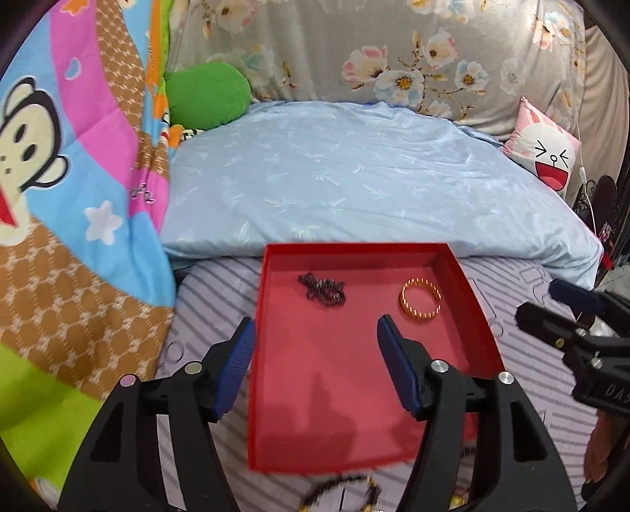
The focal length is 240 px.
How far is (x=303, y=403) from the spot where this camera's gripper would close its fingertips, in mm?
128

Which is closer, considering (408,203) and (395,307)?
(395,307)

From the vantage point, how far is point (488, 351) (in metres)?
0.195

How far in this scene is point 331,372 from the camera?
22.5cm

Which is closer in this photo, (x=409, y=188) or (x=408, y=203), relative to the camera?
(x=408, y=203)

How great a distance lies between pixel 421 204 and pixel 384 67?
74.1cm

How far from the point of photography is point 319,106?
81.0 centimetres

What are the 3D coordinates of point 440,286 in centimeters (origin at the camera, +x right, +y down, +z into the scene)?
(17.4, 4.2, 30.3)

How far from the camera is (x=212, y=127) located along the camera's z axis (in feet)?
2.198

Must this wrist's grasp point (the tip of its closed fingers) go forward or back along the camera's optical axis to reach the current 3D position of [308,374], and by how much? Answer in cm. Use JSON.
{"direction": "forward", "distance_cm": 9.3}

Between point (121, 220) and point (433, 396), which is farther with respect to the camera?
point (121, 220)

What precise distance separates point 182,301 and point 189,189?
0.219 meters

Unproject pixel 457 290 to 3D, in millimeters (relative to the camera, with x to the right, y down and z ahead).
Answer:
(180, 44, 268)

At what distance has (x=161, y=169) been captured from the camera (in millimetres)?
361

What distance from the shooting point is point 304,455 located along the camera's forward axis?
164 mm

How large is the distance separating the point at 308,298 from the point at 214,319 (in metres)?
0.117

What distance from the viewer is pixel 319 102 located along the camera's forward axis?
33.02 inches

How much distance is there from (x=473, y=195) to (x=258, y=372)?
0.519 meters

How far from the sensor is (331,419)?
19.1 cm

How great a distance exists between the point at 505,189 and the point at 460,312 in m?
0.487

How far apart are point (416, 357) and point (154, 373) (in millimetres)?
265

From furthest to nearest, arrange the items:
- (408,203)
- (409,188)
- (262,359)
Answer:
(409,188)
(408,203)
(262,359)

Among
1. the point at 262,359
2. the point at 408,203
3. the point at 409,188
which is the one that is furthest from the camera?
the point at 409,188

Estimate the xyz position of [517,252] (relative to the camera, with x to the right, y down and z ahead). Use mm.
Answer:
(381, -7, 339)

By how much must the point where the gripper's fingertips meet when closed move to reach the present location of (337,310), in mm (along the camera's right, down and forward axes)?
(26, 29, 149)

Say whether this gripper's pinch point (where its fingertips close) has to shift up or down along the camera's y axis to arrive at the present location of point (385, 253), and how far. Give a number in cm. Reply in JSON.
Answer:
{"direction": "up", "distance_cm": 3.8}

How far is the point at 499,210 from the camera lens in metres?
0.406
